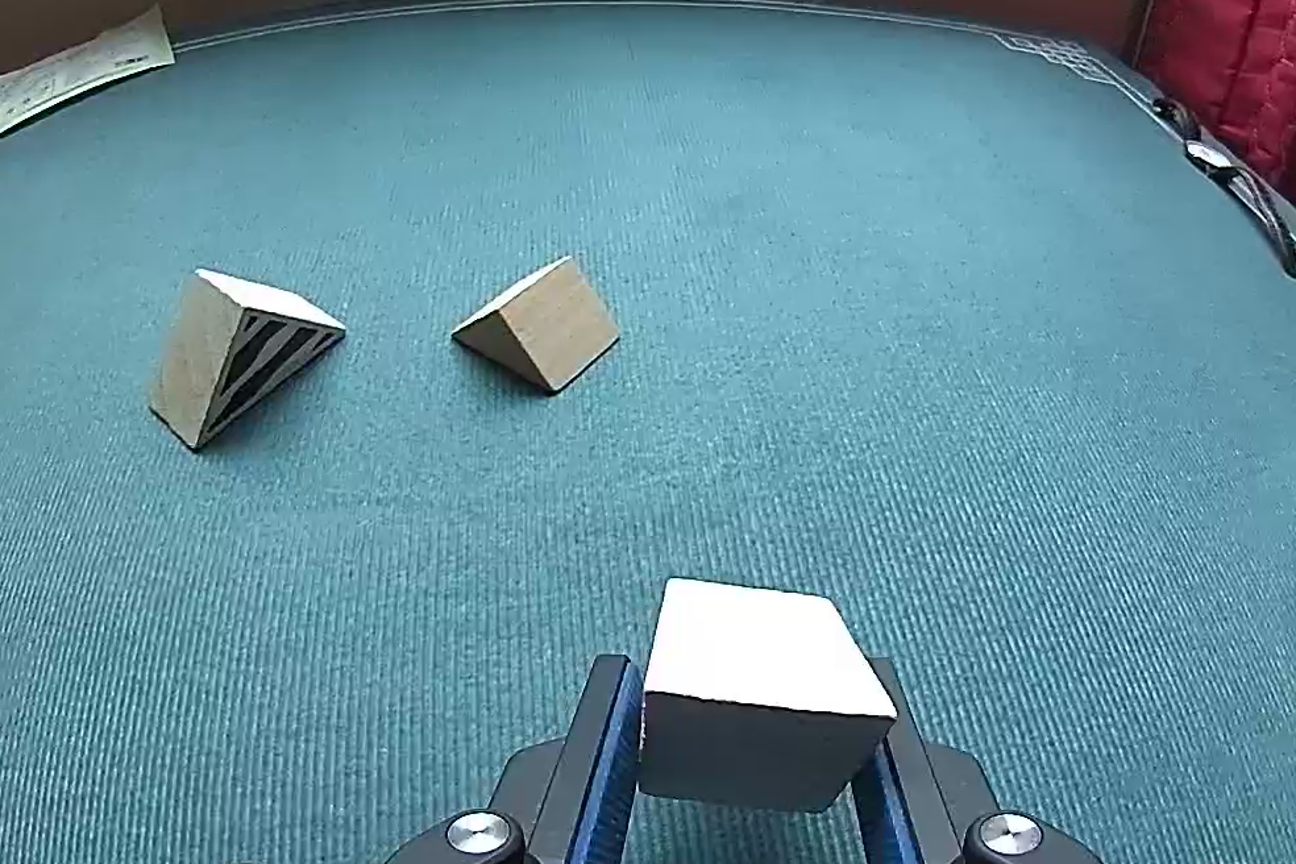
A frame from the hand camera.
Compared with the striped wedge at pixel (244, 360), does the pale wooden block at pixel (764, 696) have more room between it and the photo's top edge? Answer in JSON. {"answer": "yes"}
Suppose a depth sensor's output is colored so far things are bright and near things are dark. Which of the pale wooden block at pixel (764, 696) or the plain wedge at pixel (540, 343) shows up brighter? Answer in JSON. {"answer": "the plain wedge"}
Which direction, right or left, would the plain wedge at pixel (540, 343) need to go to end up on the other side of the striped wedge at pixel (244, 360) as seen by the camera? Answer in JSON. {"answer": "left"}
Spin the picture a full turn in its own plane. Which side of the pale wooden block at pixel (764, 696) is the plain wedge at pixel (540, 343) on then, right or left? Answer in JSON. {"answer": "left"}
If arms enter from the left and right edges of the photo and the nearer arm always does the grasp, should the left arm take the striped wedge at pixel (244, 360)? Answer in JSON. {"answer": "yes"}
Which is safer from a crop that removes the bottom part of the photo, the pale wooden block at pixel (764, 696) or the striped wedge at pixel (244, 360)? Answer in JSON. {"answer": "the striped wedge"}
